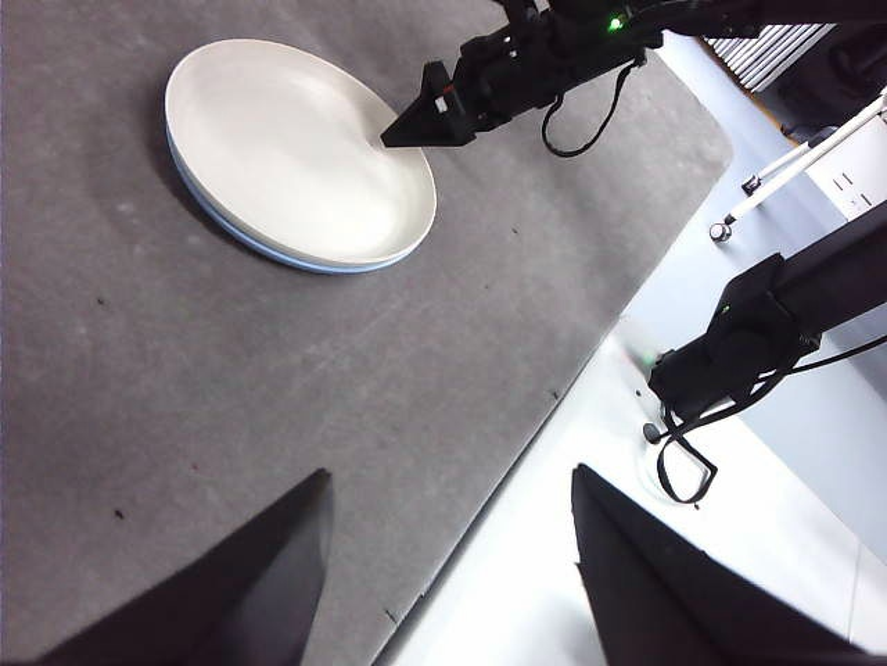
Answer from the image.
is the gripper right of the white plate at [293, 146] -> Yes
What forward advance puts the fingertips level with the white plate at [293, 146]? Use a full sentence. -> Looking down the gripper's axis, the fingertips are behind the white plate at [293, 146] by 0.402 m.
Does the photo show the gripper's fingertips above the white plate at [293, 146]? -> No.
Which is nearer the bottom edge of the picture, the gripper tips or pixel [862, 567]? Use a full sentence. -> Pixel [862, 567] is nearer the bottom of the picture than the gripper tips.
